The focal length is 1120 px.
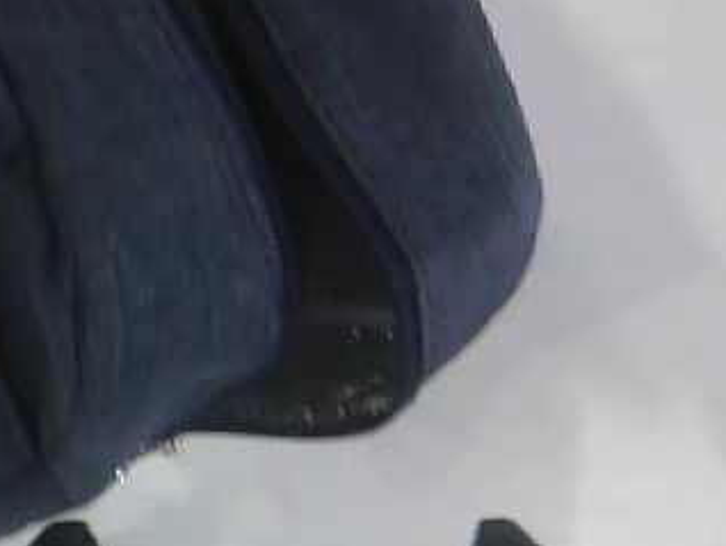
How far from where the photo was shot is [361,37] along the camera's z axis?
0.21 m

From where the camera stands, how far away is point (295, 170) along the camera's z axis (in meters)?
0.21

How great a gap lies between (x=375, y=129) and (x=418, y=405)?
233mm

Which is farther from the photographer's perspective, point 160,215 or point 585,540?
point 585,540

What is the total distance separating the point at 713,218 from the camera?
54.4cm

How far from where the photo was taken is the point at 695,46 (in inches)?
22.02

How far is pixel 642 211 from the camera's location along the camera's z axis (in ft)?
1.70

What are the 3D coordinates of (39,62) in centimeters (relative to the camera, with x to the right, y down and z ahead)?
(-5.1, -3.4, 17.7)

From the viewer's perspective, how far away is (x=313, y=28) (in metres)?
0.21

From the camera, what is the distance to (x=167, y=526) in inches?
14.28

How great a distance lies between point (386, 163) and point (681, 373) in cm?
33.8

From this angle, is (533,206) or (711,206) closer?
(533,206)

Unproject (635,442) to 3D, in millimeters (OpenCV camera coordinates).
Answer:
(115, 72, 490)

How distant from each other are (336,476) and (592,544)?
0.412 ft

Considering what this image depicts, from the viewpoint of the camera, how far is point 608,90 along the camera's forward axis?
1.704 ft

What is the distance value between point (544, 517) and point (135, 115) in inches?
12.51

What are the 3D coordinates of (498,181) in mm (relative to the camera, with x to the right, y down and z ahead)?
(27, -18, 229)

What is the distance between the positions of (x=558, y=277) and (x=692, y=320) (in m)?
0.08

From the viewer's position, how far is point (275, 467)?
389 mm

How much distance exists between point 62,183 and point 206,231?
0.03m
